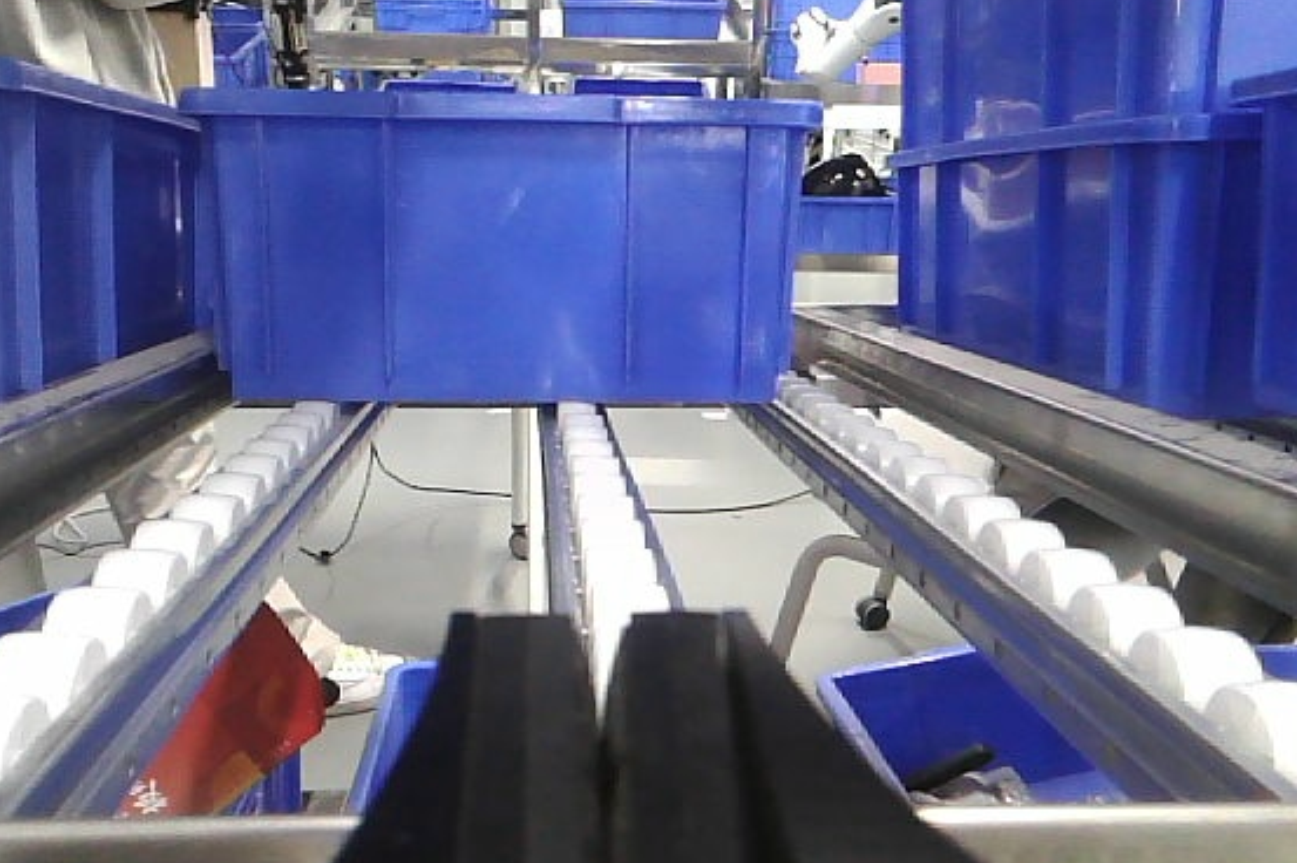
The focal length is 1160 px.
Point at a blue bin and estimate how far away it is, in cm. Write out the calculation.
Position in the image: (439, 247)
Edges: (222, 242), (795, 255)
Size in the image = sqrt((795 - 222)**2 + (255 - 242)**2) = 573 px
Physical size ~ 32.6 cm
Distance = focal length * physical size / size in the image = 1160 * 32.6 / 573 = 66.0 cm
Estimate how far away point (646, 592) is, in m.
0.373
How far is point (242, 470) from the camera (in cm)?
50.8
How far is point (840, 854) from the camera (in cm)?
7.4
